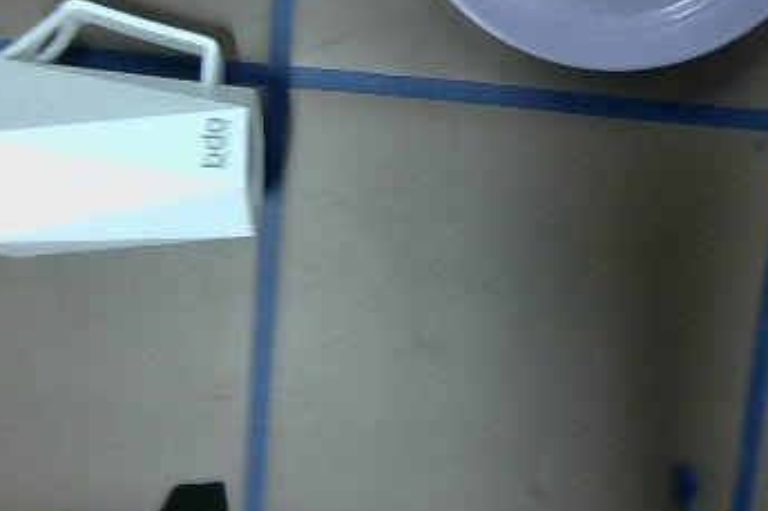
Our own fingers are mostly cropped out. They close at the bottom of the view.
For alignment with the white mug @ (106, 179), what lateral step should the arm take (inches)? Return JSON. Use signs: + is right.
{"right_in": -6.2}

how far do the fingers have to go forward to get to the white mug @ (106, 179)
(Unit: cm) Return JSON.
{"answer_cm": 25.1}

